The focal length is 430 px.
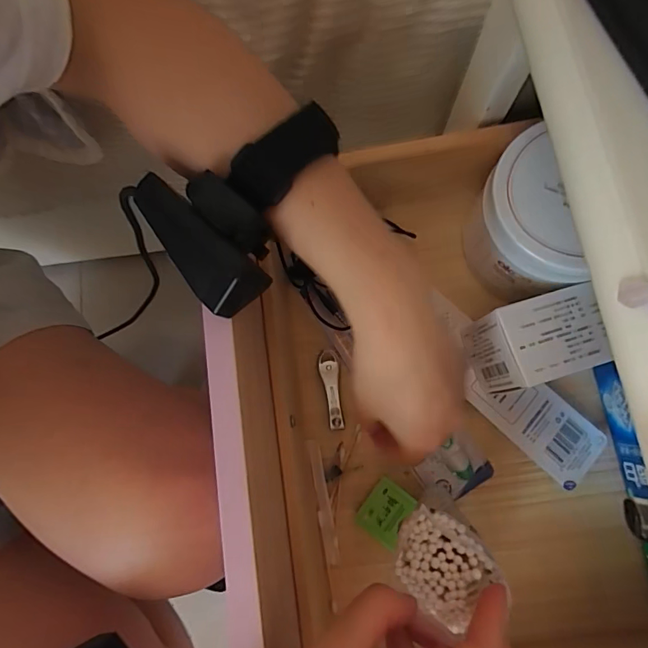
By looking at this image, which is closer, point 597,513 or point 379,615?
point 379,615

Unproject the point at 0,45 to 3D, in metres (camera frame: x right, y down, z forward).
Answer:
(-0.126, -0.109, 0.168)

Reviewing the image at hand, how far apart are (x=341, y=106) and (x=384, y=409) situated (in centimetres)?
26.2

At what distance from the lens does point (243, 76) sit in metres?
0.19

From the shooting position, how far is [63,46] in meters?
0.18

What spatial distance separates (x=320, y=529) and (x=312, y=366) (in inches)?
4.85

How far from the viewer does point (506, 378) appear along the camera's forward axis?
278 millimetres

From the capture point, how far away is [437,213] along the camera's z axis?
0.38m

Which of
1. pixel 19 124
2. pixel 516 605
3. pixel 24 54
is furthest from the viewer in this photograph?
pixel 19 124

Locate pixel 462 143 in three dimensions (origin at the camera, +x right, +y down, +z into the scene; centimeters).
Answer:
(9.6, -12.5, 30.0)

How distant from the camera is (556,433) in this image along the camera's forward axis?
31.4 cm

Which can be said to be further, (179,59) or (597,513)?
(597,513)

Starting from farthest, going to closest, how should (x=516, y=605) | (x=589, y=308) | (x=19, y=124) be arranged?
(x=19, y=124), (x=516, y=605), (x=589, y=308)

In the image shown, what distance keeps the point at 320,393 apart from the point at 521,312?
16.1 cm

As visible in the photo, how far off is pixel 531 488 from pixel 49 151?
0.48 metres

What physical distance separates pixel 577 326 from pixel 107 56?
0.950 ft

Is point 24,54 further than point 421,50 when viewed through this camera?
No

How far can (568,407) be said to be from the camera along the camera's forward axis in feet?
1.05

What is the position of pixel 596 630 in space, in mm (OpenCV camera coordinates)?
(185, 208, 294)

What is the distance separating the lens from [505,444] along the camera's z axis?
1.087ft

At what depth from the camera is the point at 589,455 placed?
0.31m

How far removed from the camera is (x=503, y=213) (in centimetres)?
27.3

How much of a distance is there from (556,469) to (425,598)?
143 millimetres
